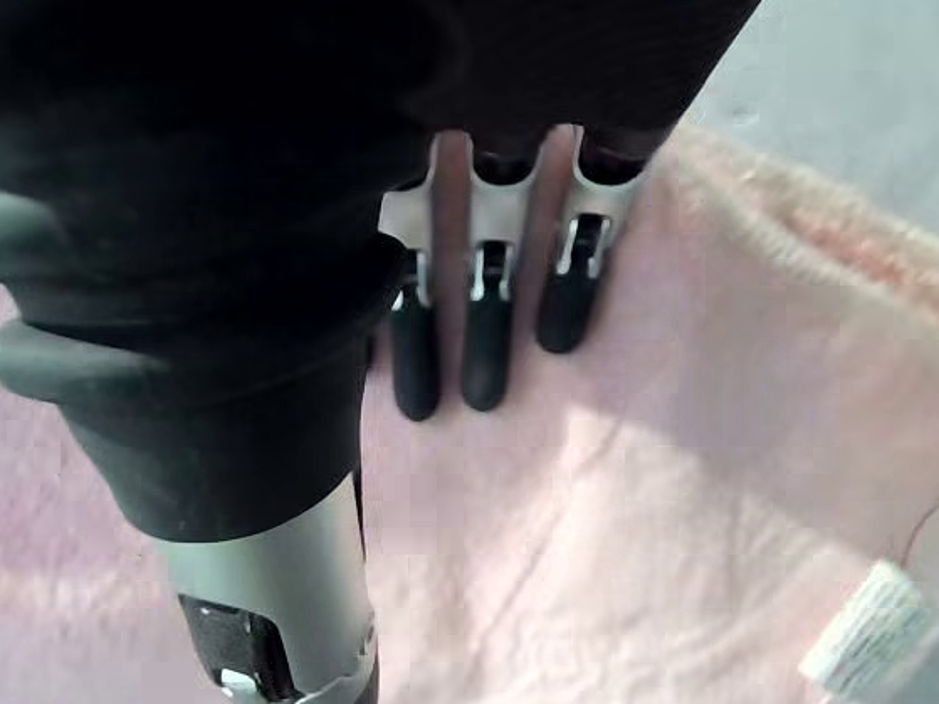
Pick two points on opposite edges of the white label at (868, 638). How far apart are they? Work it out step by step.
Real span ≈ 2.5 cm
Opposite edges: (835, 613), (898, 661)
Span in the image = √((898 − 835)² + (661 − 613)²) = 79 px
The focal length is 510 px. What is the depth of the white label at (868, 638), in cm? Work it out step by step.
Depth = focal length × real span / span in the image = 510 × 2.5 / 79 = 16.1 cm
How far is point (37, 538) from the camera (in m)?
0.170
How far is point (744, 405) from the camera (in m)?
0.150
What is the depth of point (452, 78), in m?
0.060
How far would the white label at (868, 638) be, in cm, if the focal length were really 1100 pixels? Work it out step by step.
Depth = focal length × real span / span in the image = 1100 × 2.5 / 79 = 34.8 cm
